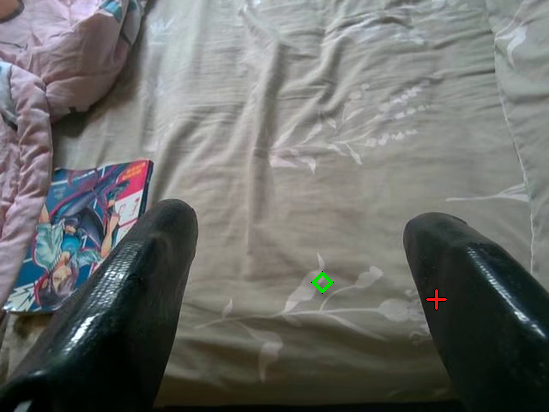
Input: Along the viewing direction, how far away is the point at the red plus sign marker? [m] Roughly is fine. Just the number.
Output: 0.08
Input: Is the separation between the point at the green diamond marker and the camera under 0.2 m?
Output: No.
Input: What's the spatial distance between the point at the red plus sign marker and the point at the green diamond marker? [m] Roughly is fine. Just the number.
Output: 0.28
